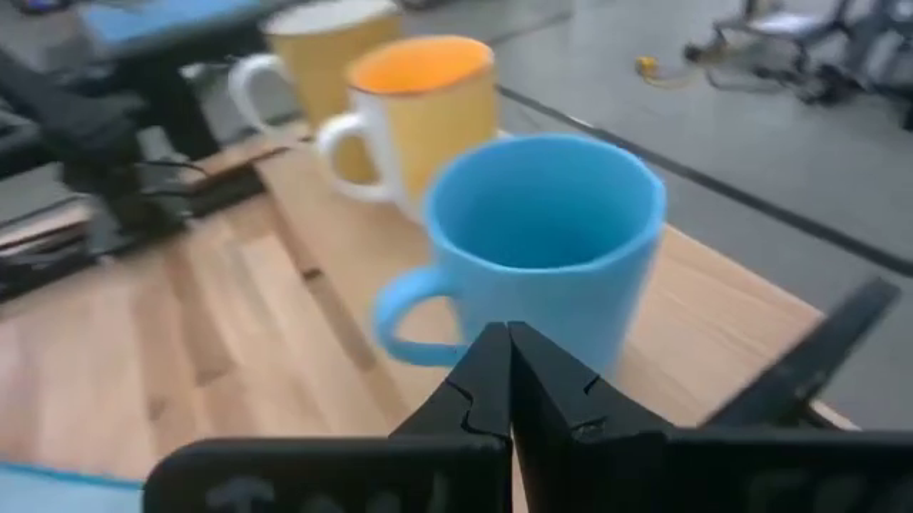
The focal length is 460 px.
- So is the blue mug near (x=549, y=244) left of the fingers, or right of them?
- Right
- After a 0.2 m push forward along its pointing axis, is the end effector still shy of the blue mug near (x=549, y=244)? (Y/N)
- N
